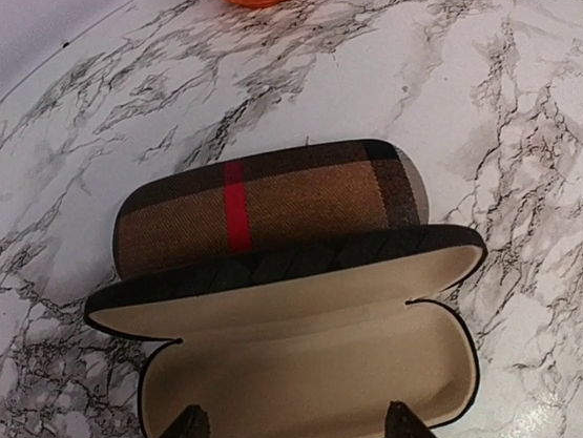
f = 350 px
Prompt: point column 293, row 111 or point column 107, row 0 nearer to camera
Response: point column 293, row 111

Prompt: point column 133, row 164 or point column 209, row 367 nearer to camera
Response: point column 209, row 367

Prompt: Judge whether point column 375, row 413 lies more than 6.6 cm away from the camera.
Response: yes

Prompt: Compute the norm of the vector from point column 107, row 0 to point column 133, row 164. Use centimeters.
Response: 25.5

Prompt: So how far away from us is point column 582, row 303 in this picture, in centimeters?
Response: 15.6

